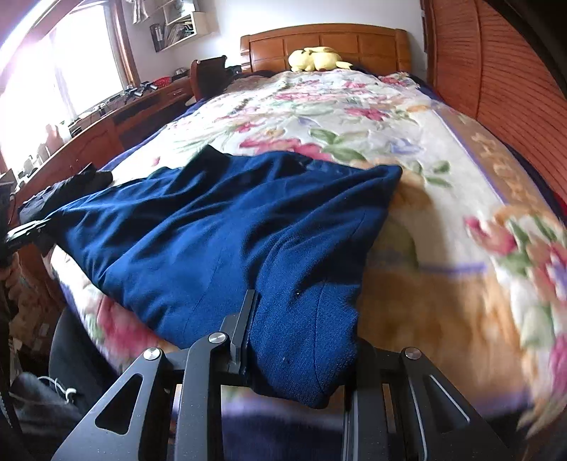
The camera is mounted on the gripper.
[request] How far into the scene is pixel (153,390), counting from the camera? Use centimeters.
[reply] 4.4
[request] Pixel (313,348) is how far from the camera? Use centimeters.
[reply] 7.0
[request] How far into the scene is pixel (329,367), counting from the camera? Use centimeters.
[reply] 6.2
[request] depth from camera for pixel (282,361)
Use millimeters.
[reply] 70
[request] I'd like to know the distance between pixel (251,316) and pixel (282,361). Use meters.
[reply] 0.025
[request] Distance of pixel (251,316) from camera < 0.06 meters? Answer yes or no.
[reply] No
